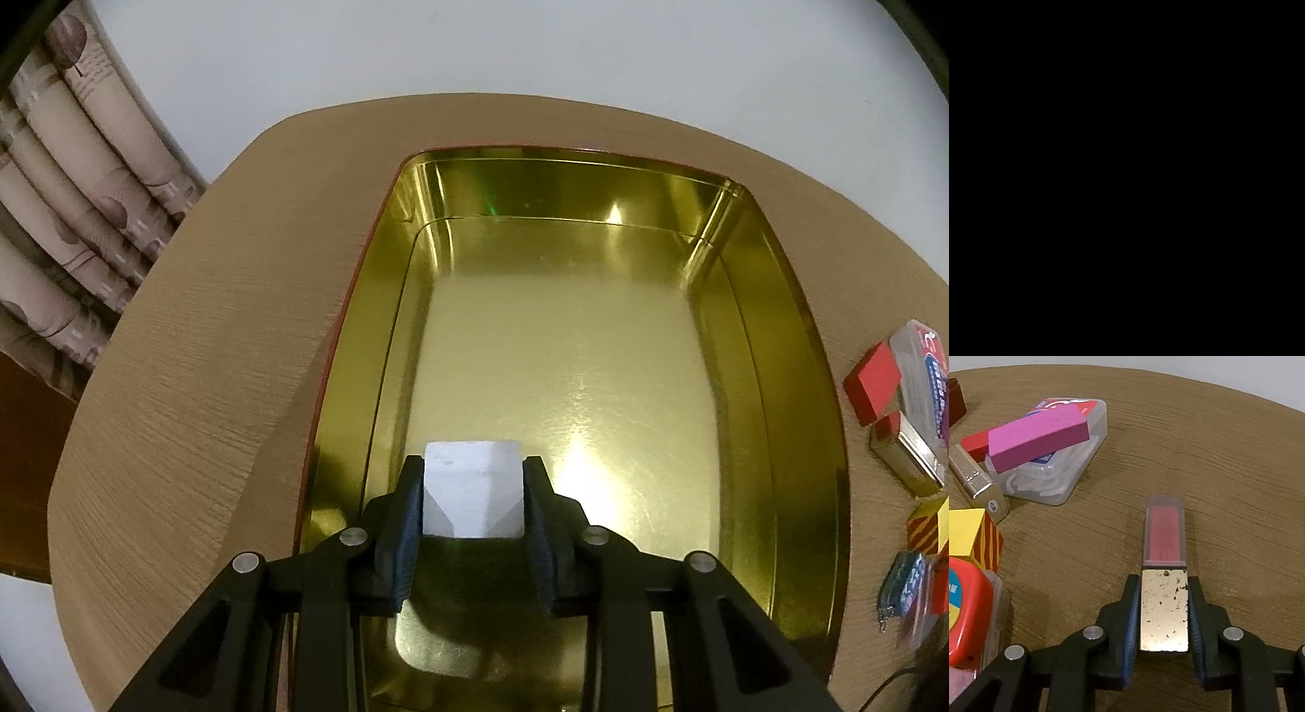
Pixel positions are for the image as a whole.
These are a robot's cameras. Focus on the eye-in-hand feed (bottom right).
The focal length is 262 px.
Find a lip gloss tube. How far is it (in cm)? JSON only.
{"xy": [1164, 543], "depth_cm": 12.8}
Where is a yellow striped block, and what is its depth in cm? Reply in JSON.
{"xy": [968, 539], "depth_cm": 11.1}
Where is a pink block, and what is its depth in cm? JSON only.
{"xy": [1037, 438], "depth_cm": 14.4}
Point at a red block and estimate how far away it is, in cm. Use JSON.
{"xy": [974, 446], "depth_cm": 19.1}
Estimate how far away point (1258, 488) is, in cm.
20.9
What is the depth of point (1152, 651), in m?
0.094
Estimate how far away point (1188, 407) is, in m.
0.291
